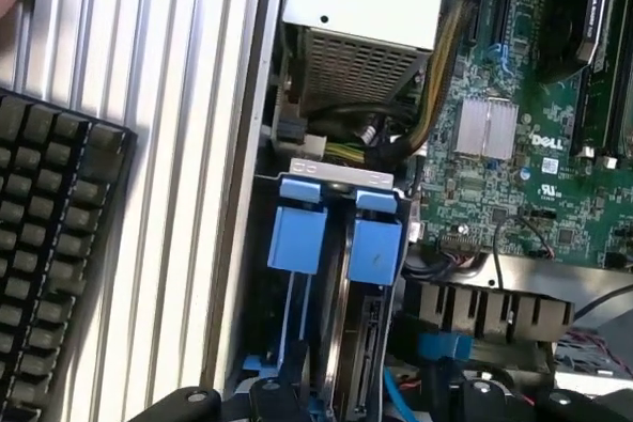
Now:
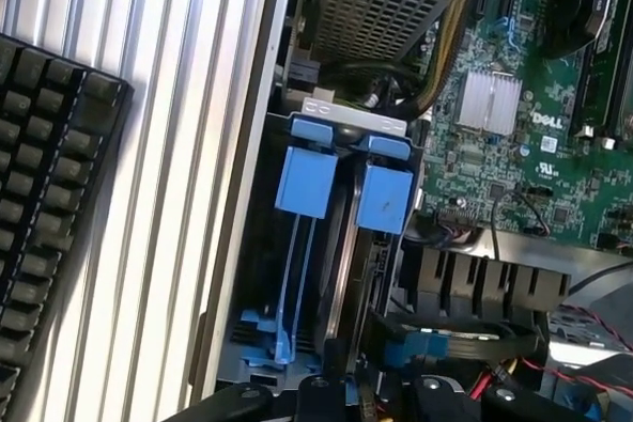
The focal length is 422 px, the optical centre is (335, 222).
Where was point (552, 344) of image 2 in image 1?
[558, 374]
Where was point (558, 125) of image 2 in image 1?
[559, 146]
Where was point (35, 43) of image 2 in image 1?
[44, 97]
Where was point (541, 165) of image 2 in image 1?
[543, 186]
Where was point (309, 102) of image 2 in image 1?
[296, 162]
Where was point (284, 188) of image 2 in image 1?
[276, 248]
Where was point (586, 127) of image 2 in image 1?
[586, 148]
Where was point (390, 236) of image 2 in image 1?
[382, 287]
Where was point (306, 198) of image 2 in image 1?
[298, 256]
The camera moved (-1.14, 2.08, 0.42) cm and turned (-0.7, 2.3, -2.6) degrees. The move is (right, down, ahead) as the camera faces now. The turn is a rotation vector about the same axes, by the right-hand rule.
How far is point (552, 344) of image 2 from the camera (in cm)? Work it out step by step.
Same point in image 1: (558, 374)
Lens distortion: small
Without the rotation = (558, 374) rotated by (0.7, -2.3, 2.6) degrees = (529, 375)
Disparity in y = 375 - 344 = 31 px
Pixels from centre = 375 - 222 = 153 px
Depth = (focal length * move down - pixels from centre * move ahead) / disparity = (422 * 2.08 - 153 * 0.42) / 31 = (877.76 - 64.26) / 31 = 813.5 / 31 = 26.2 cm
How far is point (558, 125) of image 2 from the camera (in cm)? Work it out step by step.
Same point in image 1: (559, 146)
Lens distortion: small
Without the rotation = (559, 146) rotated by (0.7, -2.3, 2.6) degrees = (541, 152)
Disparity in y = 152 - 125 = 27 px
Pixels from centre = 152 - 222 = -70 px
Depth = (focal length * move down - pixels from centre * move ahead) / disparity = (422 * 2.08 - (-70) * 0.42) / 27 = (877.76 - (-29.4)) / 27 = 907.16 / 27 = 33.6 cm
